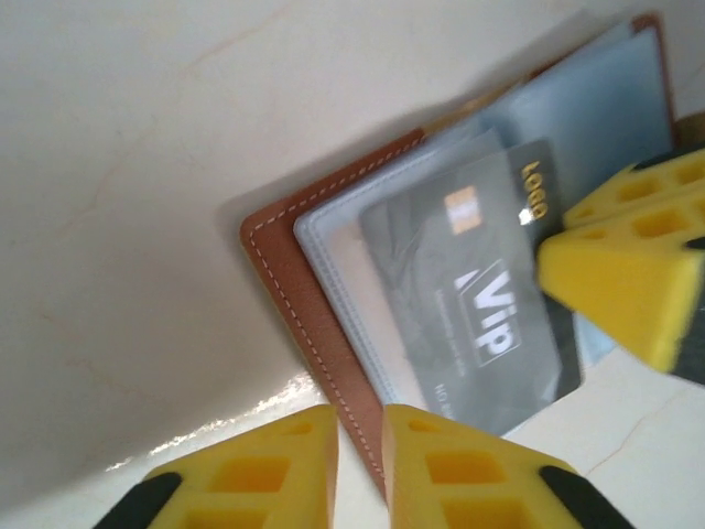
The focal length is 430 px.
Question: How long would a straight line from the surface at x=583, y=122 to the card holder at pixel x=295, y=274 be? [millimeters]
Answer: 97 mm

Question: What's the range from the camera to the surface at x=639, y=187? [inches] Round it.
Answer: 5 in

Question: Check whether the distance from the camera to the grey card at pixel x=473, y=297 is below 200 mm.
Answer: yes

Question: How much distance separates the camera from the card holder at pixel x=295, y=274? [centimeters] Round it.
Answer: 11 cm

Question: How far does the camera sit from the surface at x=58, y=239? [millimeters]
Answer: 91 mm

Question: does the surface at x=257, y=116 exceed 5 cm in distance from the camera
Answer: yes

